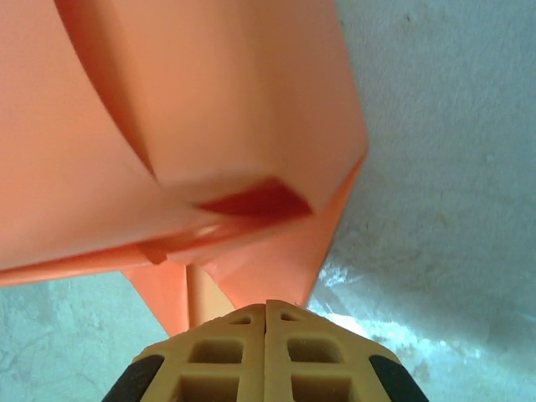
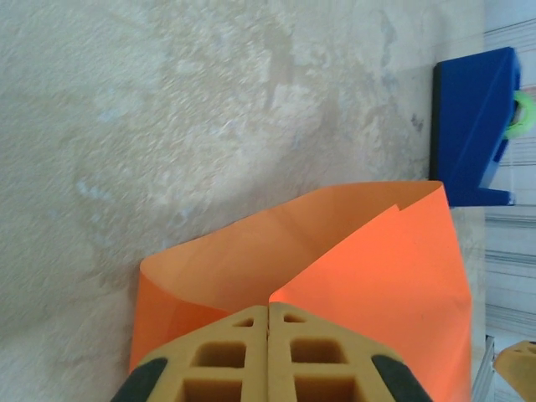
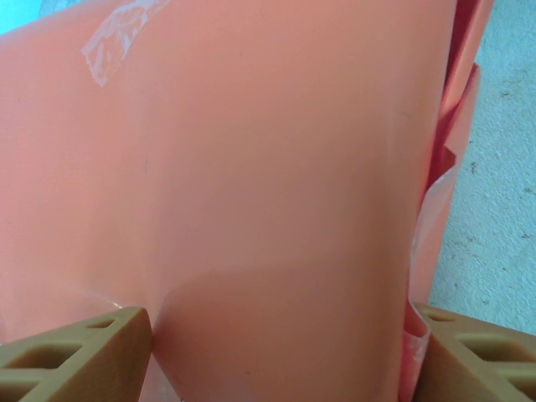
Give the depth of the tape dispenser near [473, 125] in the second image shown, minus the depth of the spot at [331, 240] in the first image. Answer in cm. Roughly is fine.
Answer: 20
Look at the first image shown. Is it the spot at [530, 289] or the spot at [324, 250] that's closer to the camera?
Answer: spot at [530, 289]
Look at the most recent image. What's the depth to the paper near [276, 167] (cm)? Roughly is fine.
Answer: 8
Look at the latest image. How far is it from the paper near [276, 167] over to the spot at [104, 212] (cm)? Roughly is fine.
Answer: 6
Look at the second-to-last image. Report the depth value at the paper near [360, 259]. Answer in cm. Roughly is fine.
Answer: 13
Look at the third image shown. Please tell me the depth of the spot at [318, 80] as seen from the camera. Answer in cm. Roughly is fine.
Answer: 8
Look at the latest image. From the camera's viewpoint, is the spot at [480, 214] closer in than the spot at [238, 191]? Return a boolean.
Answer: False
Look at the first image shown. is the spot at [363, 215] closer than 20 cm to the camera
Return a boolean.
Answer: True
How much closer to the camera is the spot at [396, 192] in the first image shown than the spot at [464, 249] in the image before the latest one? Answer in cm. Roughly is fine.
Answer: 36
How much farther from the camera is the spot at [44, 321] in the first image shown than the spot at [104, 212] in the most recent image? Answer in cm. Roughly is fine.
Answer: 11
